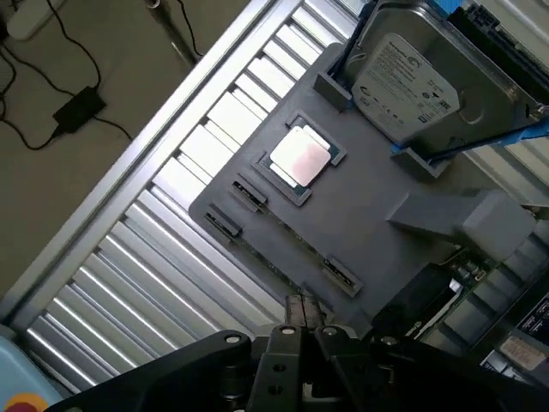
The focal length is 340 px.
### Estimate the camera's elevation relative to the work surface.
It's 32 cm up.

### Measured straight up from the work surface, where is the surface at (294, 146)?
Its height is 2 cm.

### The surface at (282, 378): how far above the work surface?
It's 24 cm up.

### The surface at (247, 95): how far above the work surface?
It's 0 cm up.

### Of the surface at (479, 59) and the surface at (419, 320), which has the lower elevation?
It's the surface at (419, 320).

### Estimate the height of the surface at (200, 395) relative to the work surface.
Its height is 23 cm.

